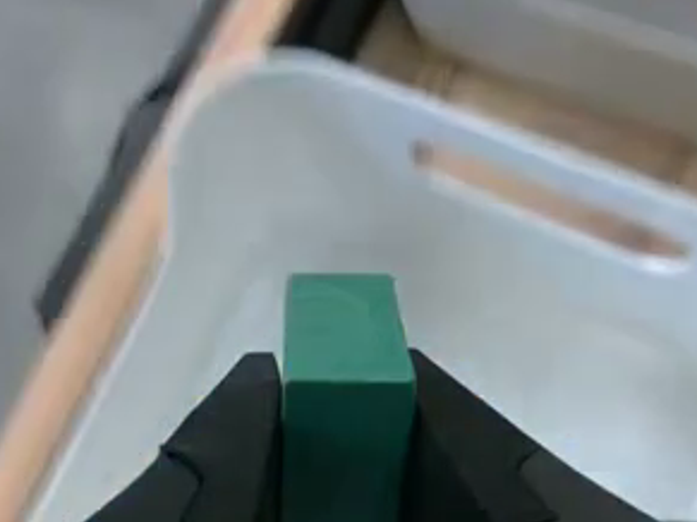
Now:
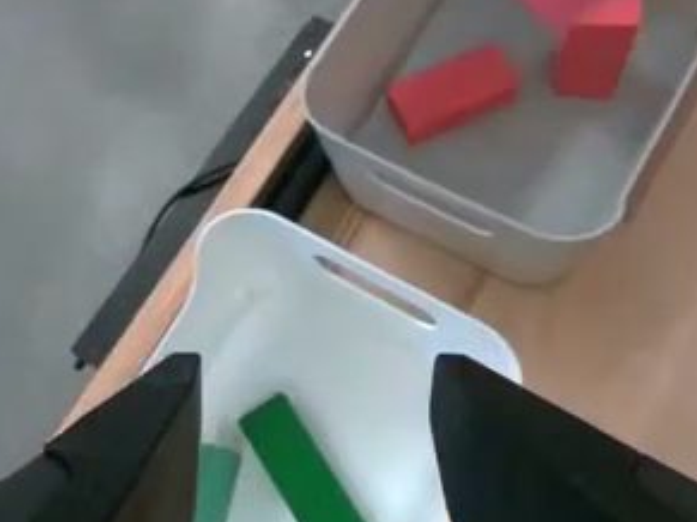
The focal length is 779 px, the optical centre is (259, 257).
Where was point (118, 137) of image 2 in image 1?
[74, 45]
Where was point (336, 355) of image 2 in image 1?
[436, 322]
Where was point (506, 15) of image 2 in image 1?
out of view
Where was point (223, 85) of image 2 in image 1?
out of view
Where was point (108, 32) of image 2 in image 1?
out of view
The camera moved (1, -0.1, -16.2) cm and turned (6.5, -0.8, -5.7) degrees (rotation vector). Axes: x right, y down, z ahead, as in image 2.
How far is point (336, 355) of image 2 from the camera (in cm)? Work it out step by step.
In image 1: (436, 322)
Lens distortion: small
With the camera's turn undone = (436, 322) rotated by (-6.5, 0.8, 5.7) degrees = (439, 431)
Shift in x = 439 - 336 = 103 px
Pixels from centre = 439 - 259 = 180 px
Depth = (focal length * move right - pixels from centre * move ahead) / shift = (779 * 1 - 180 * (-16.2)) / 103 = (779 - (-2916)) / 103 = 3695 / 103 = 35.9 cm
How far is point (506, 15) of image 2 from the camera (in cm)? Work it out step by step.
In image 1: out of view, so can't triangulate
Depth by eye: about 40.6 cm
